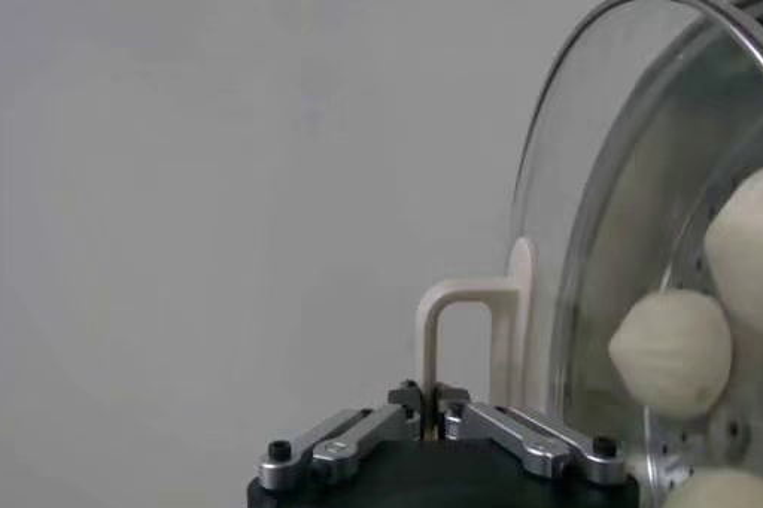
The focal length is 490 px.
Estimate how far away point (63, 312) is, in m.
0.575
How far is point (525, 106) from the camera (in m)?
0.511
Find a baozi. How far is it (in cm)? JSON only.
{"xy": [672, 353], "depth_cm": 27.2}
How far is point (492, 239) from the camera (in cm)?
52.4
